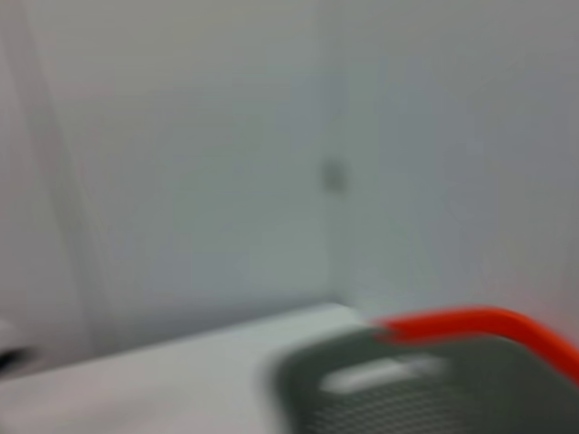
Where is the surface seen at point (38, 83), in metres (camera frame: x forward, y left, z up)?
(0.652, 0.289, 0.154)

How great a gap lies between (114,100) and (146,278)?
0.253 meters

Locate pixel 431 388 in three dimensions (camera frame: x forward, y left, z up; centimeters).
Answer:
(50.9, -13.0, -15.7)

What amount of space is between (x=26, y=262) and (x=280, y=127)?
0.378 m

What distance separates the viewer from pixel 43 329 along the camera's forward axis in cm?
78.1

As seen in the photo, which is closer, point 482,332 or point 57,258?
point 482,332

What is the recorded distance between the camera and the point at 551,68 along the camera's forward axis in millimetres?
489

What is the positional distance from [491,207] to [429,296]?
0.650 ft

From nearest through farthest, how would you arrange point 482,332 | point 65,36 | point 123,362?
point 482,332
point 65,36
point 123,362

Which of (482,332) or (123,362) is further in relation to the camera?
(123,362)

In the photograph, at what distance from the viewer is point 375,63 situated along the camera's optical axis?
0.714 m

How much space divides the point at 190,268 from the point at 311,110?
0.282 meters

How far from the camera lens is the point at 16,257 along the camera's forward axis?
731 millimetres

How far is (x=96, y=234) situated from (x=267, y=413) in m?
0.321

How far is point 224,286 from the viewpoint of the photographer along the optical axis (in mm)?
818

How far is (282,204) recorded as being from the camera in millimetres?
787

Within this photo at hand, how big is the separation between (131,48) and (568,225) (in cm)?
50.8

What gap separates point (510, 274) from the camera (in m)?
0.576

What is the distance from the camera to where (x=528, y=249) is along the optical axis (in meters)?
0.543

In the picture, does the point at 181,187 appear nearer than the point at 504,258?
No

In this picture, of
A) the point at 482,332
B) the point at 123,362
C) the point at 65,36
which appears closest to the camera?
the point at 482,332

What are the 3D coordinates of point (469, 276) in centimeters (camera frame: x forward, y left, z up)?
(65.5, -21.2, -7.0)

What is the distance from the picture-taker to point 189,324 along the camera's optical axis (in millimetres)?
832
